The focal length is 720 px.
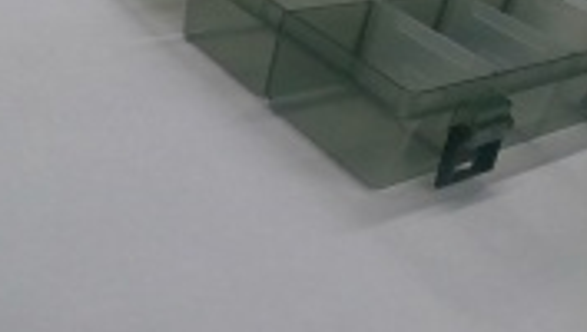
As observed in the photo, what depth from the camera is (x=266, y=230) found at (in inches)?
9.05

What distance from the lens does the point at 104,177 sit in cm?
23.2

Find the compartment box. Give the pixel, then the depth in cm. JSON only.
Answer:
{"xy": [419, 28], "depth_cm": 28.7}

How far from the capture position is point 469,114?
0.256 metres

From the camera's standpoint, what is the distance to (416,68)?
289 millimetres

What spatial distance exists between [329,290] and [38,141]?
111 mm

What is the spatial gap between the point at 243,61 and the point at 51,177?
10.2 centimetres

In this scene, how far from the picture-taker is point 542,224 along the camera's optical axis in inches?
10.64

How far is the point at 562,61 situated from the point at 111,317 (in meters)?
0.195

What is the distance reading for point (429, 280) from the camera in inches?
9.01

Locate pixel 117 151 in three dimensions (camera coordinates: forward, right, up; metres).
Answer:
(0.246, -0.062, 0.005)

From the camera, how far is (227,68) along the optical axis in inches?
12.09

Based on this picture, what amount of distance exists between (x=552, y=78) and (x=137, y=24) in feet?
0.578

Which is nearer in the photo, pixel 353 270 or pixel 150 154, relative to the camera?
pixel 353 270

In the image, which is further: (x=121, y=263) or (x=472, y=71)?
(x=472, y=71)

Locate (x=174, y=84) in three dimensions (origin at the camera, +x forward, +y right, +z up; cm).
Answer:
(29.2, -4.9, 3.3)

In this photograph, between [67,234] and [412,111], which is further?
[412,111]

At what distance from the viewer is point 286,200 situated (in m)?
0.245
